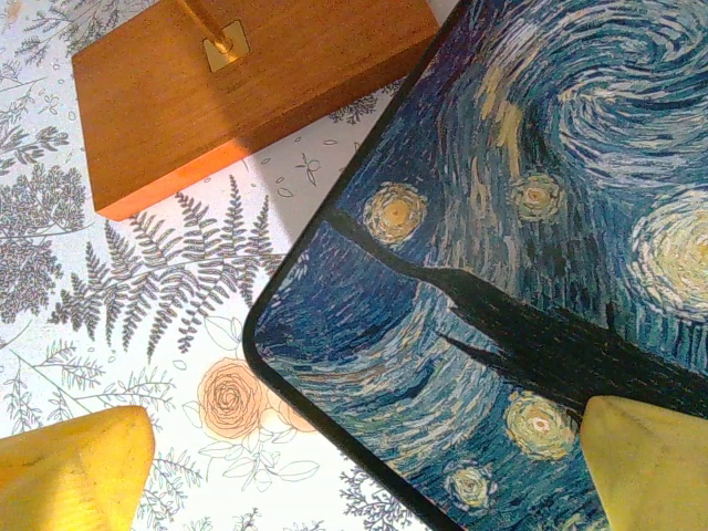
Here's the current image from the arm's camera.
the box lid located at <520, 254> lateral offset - 4.0 centimetres to the right
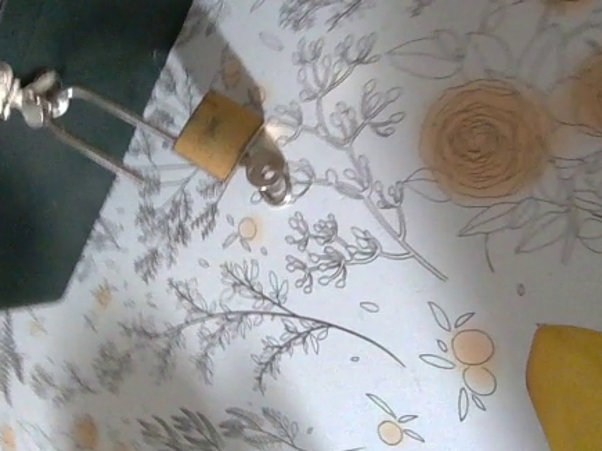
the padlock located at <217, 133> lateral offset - 1.4 centimetres to the left
